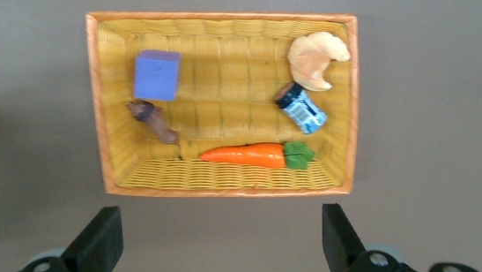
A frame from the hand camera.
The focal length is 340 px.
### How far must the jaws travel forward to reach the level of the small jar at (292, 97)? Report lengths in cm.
Looks like 37.9 centimetres.

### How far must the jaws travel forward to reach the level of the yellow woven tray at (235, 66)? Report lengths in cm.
Looks like 41.0 centimetres.

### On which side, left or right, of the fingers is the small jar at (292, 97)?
Easy: right.

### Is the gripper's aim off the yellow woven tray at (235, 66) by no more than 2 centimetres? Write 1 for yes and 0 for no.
0

